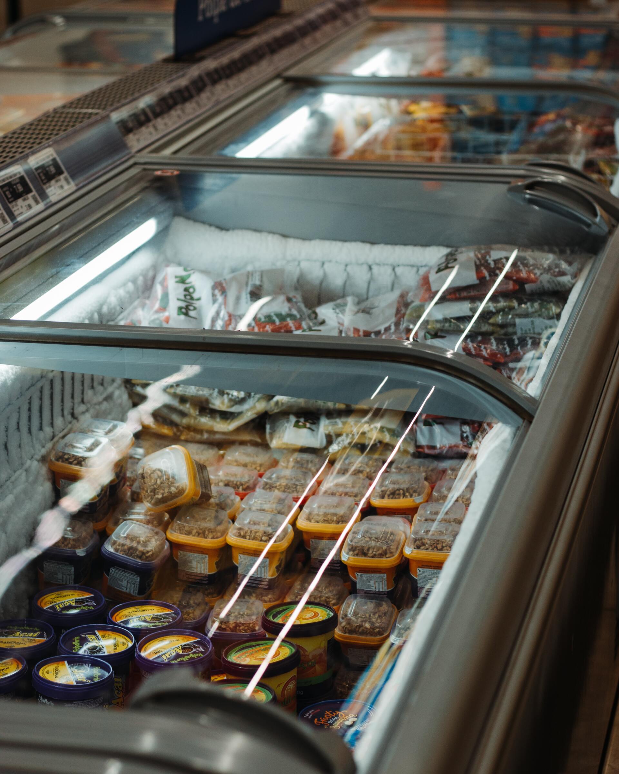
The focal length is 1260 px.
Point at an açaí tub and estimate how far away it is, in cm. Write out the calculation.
Position in the image: (307, 644)
Endpoints: (294, 601), (324, 695)
Size in pixels = √((324 - 294)² + (695 - 601)²) = 99 px
Real size ≈ 12.7 cm
Depth = focal length · real size / size in pixels = 1260 · 12.7 / 99 = 161.6 cm
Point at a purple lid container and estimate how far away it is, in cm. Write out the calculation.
Position in the image: (75, 671)
Endpoints: (33, 678), (113, 678)
Size in pixels = 113 - 33 = 80 px
Real size ≈ 9.9 cm
Depth = focal length · real size / size in pixels = 1260 · 9.9 / 80 = 155.9 cm
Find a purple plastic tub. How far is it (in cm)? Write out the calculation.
Position in the image: (105, 651)
Endpoints: (77, 626), (131, 687)
Size in pixels = √((131 - 77)² + (687 - 626)²) = 81 px
Real size ≈ 10.5 cm
Depth = focal length · real size / size in pixels = 1260 · 10.5 / 81 = 163.3 cm
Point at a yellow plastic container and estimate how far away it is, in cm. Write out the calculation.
Position in the image: (325, 525)
Endpoints: (312, 567), (334, 495)
Size in pixels = √((334 - 312)² + (567 - 495)²) = 75 px
Real size ≈ 10.4 cm
Depth = focal length · real size / size in pixels = 1260 · 10.4 / 75 = 174.7 cm
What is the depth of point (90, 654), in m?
1.613
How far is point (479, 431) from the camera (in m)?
1.655
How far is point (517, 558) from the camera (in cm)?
137.2
